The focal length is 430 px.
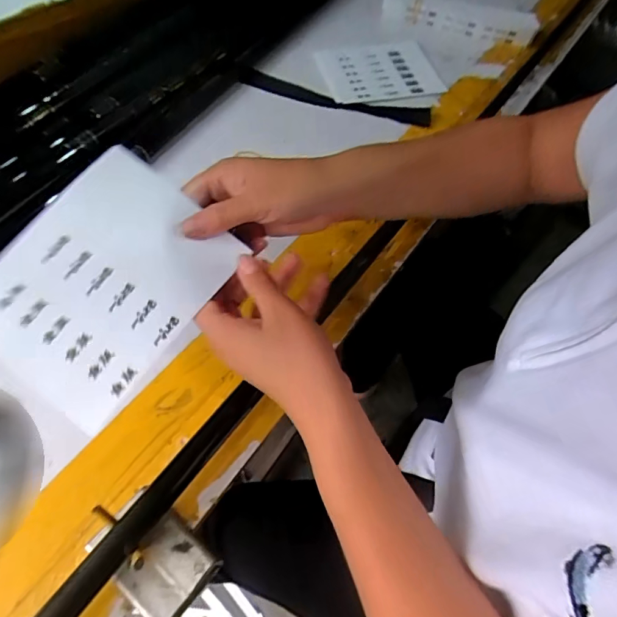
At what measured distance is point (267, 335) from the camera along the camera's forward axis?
26.6 cm

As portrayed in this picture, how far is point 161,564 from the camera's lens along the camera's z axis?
1.038ft

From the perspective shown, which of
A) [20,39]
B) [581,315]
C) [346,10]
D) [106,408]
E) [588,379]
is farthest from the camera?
[346,10]

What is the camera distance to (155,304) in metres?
0.291

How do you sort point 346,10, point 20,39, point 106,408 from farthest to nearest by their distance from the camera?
point 346,10 > point 20,39 > point 106,408

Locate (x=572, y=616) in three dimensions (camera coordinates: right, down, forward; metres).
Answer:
(0.106, 0.123, 0.173)

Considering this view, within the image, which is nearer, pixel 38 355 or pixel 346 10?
pixel 38 355

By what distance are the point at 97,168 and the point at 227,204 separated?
0.319ft

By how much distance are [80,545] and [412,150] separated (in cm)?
39.7

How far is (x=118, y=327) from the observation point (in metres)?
0.285

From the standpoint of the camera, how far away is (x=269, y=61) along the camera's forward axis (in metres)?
0.604

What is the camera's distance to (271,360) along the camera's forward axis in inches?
10.43

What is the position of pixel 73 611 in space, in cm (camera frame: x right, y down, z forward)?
(-15.2, 19.6, 28.0)

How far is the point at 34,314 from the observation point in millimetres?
282

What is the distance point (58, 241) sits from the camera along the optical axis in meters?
0.295

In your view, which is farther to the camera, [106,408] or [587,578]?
[106,408]

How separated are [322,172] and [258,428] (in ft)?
0.707

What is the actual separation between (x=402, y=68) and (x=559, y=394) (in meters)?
0.568

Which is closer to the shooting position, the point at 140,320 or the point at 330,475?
the point at 330,475

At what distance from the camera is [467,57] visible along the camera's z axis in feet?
2.165

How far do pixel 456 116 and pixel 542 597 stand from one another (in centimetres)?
57.4

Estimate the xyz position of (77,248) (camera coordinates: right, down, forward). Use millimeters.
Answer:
(-158, -41, 295)

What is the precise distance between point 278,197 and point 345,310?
163 millimetres
